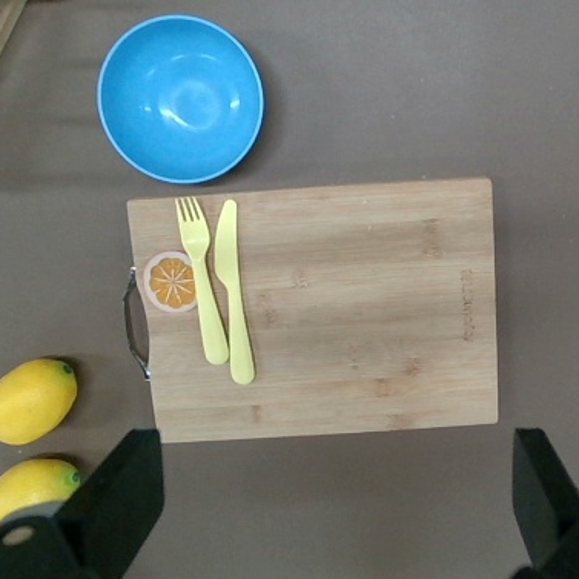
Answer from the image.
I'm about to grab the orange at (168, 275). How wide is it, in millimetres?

approx. 44 millimetres

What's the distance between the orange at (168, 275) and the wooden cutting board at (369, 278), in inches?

approx. 7.2 inches

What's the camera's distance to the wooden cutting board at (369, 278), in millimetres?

approx. 546 millimetres

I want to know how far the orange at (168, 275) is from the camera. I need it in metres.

approx. 0.541 metres

